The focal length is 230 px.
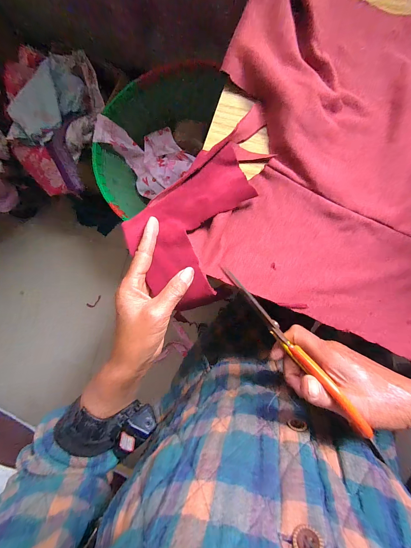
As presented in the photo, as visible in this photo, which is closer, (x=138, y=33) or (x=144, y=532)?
(x=144, y=532)

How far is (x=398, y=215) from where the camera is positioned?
0.894 ft

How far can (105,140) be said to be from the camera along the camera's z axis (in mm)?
673

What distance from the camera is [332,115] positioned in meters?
0.281

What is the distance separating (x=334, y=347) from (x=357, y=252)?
122 millimetres

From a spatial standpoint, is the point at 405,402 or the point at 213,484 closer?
the point at 213,484

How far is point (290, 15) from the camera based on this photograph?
279mm

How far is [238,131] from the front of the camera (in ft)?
0.935

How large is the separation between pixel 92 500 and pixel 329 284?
367mm

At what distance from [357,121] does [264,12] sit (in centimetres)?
17.5

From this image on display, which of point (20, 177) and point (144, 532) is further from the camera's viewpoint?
point (20, 177)

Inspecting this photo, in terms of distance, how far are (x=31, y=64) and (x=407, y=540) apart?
122.7 cm

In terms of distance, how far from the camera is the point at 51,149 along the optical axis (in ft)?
2.436

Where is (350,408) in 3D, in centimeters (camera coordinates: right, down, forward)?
(11.7, 10.7, 18.3)

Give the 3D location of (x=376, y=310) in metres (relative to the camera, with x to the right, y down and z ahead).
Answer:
(0.207, 0.044, 0.273)

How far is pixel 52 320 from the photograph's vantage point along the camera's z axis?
157.6 centimetres

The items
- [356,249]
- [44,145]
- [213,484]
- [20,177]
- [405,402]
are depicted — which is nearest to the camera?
[213,484]

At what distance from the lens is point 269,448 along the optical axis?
19.2 cm

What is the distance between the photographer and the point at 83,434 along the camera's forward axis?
26.4cm

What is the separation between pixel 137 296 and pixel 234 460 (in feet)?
0.556

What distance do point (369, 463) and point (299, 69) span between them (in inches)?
16.62

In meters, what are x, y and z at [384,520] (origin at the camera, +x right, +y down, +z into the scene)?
(0.131, 0.179, 0.166)

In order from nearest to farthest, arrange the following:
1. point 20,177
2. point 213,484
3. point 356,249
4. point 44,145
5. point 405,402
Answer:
point 213,484
point 405,402
point 356,249
point 44,145
point 20,177
